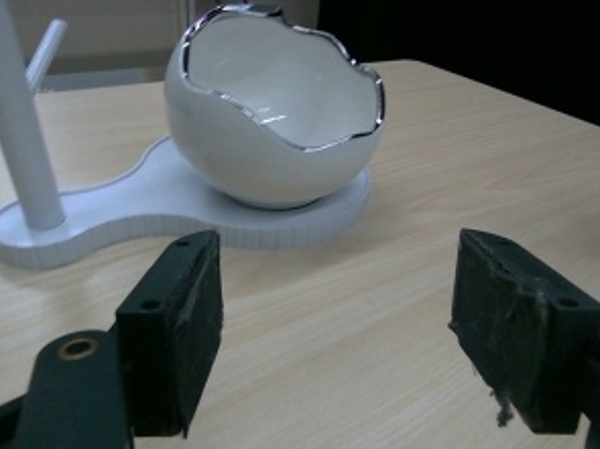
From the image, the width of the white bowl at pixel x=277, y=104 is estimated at twelve centimetres.
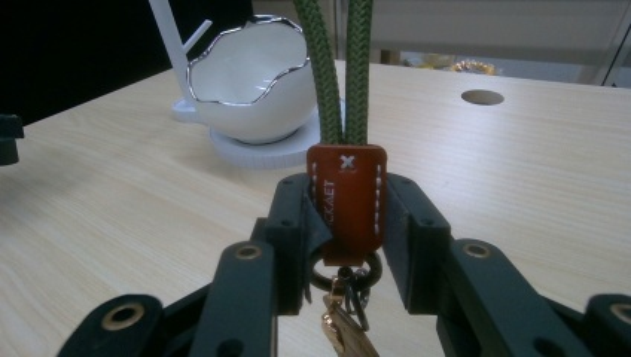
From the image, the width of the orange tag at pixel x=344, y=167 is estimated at two centimetres.
